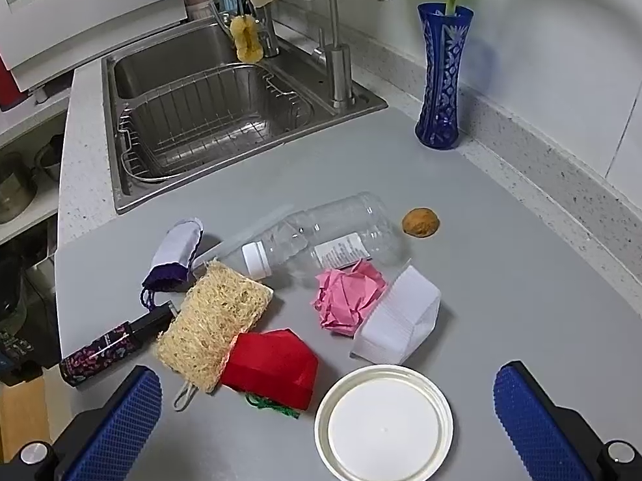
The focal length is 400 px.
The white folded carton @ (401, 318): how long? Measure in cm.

My estimate is 7.7 cm.

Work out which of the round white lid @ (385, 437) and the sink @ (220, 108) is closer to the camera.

The round white lid is closer.

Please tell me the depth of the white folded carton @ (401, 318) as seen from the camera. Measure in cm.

It's roughly 28.5 cm from the lens.

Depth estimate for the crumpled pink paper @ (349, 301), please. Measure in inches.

About 12.0 in.

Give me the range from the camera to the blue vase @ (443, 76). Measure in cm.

About 40.2 cm.

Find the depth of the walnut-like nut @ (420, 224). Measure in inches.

It's about 15.0 in away.

